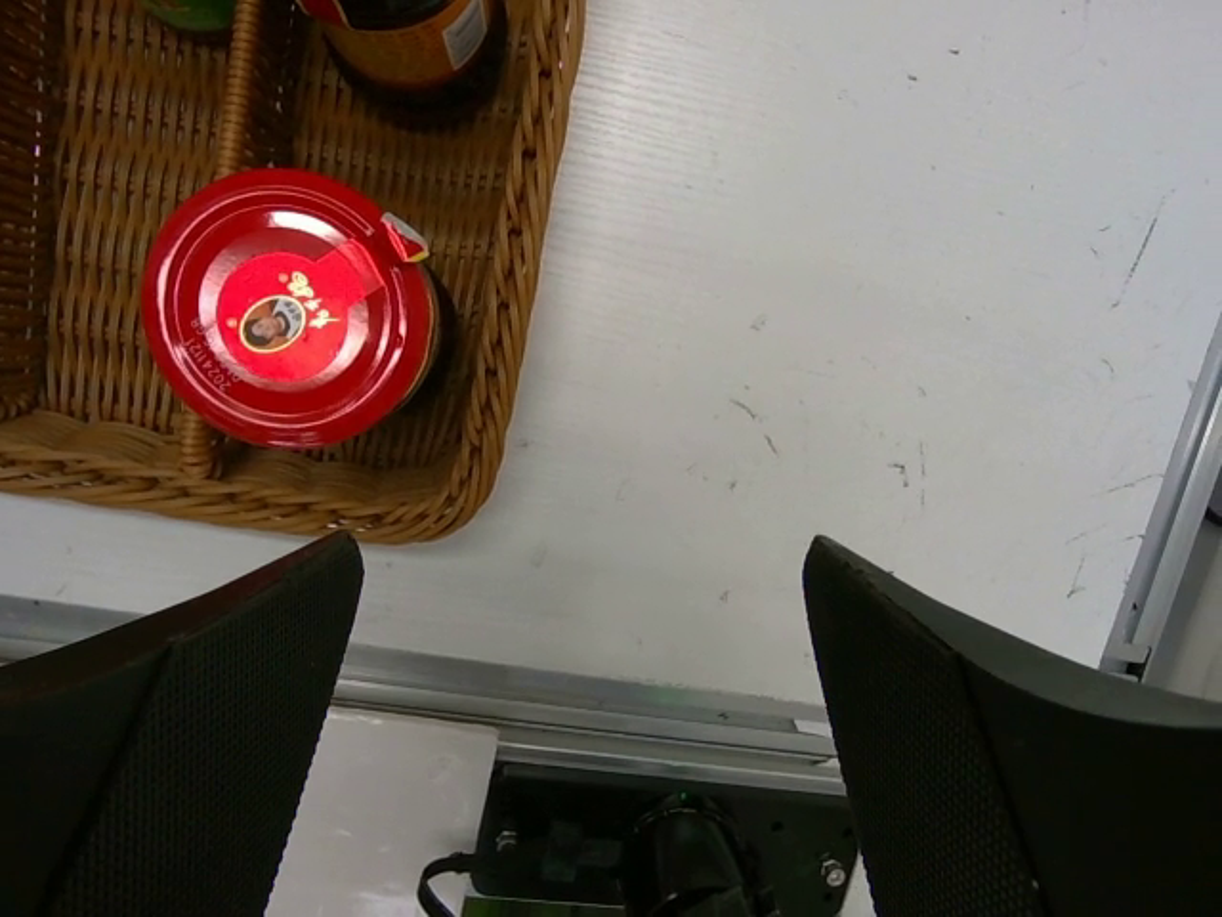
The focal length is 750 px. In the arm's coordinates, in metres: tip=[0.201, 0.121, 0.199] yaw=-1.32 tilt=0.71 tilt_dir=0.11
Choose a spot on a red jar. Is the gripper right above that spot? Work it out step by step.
Red jar: pixel (294, 300)
Where the gripper would land: (547, 428)
Error right in the image ≈ -0.064 m
Error up in the image ≈ 0.049 m
Image right, in the arm's axes = (cos(yaw), sin(yaw)) = (cos(-1.32), sin(-1.32)) = (0.248, -0.969)
Image up, in the arm's axes = (-sin(yaw), cos(yaw)) = (0.969, 0.248)
Move = error right × image right + error up × image up = -0.064 × (0.248, -0.969) + 0.049 × (0.969, 0.248) = (0.032, 0.074) m
Target = tip + move = (0.201, 0.121) + (0.032, 0.074) = (0.233, 0.195) m
Length of the move = √(0.032² + 0.074²) = 0.081 m
Lined up (within 0.02 m)? 0.081 ≥ 0.02, so no
